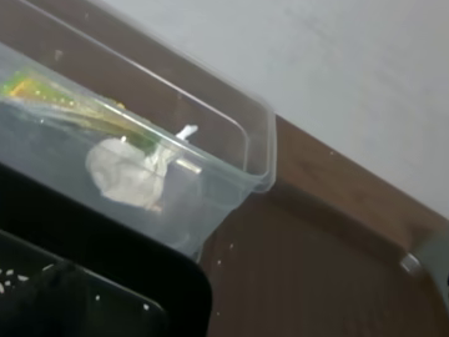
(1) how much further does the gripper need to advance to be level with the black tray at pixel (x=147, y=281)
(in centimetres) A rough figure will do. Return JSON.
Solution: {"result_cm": 13}
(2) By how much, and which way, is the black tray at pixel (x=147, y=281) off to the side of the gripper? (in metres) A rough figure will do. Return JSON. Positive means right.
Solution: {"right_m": -0.08}
